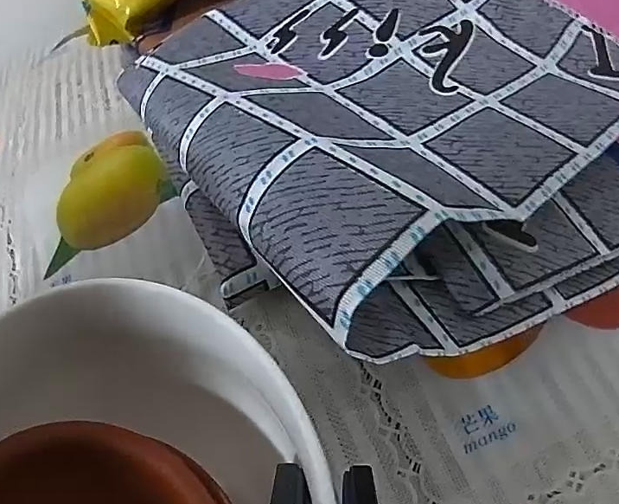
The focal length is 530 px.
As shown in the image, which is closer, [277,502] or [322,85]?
[277,502]

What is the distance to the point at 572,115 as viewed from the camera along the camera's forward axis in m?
0.163

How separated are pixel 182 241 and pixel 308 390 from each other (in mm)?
82

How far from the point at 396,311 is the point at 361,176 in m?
0.035

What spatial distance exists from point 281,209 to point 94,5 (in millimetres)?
241

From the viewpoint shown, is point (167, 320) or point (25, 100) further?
point (25, 100)

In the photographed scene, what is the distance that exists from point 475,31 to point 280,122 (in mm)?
108

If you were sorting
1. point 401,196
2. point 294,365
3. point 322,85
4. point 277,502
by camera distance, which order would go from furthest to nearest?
point 322,85 → point 294,365 → point 401,196 → point 277,502

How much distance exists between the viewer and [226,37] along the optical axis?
211 mm

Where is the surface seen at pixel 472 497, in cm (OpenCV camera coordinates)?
(4.4, 6.4, 12.7)

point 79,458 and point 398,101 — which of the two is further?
point 398,101

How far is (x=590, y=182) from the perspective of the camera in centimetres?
15.6

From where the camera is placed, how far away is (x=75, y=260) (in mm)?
212

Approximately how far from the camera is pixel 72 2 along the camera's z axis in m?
0.367

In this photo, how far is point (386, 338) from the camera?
120 mm

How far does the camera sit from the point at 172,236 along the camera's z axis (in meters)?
0.206

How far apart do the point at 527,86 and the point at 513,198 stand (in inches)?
2.56

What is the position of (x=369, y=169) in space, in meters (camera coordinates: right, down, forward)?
(0.014, -0.019, 0.123)

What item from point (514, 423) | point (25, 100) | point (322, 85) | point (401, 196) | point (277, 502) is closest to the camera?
point (277, 502)

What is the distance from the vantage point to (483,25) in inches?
7.85

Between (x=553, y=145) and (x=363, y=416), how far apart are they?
102 mm

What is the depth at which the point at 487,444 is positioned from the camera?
0.135 m

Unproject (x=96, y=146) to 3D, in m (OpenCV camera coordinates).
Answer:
(-0.103, -0.054, 0.243)
